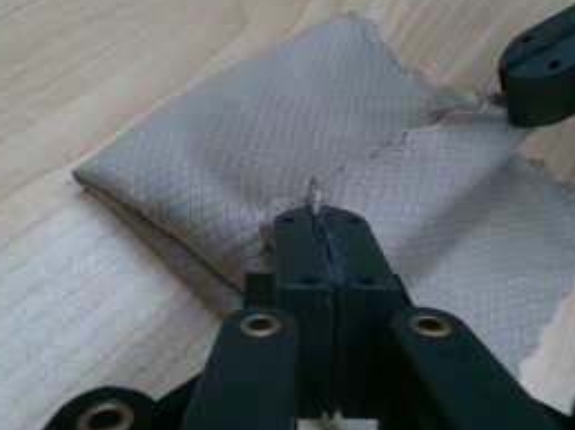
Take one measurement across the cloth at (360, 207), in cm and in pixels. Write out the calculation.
True span ≈ 13.2 cm
Edges: (179, 95), (547, 322)
Apparent span = √((547 − 179)² + (322 − 95)²) = 432 px
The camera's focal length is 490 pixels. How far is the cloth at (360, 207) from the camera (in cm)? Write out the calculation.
Depth = focal length × true span / apparent span = 490 × 13.2 / 432 = 15.0 cm
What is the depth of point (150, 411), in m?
0.061
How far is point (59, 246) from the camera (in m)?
0.132
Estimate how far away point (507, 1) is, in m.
0.236
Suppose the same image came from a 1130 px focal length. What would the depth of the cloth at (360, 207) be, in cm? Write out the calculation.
Depth = focal length × true span / apparent span = 1130 × 13.2 / 432 = 34.5 cm
